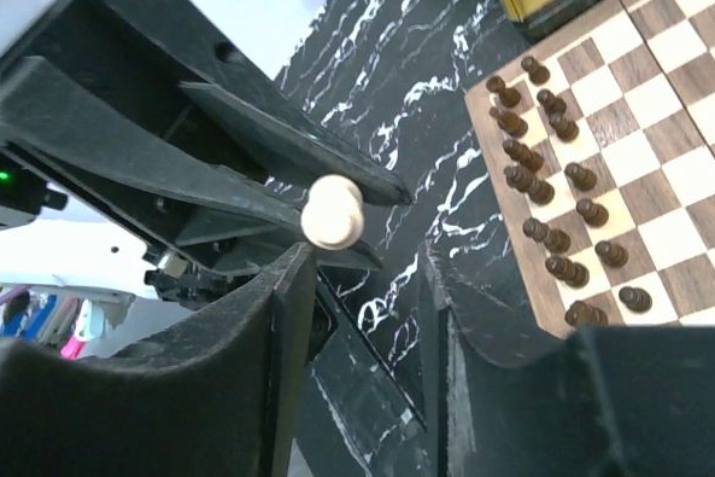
1. Tell me whether the jaws would still fall short of the board located at <703, 266> once pushed 0.1 m along their axis. Return a boolean.
false
2. What direction, left or right, puts the gripper in line with the board located at <703, 266>?
right
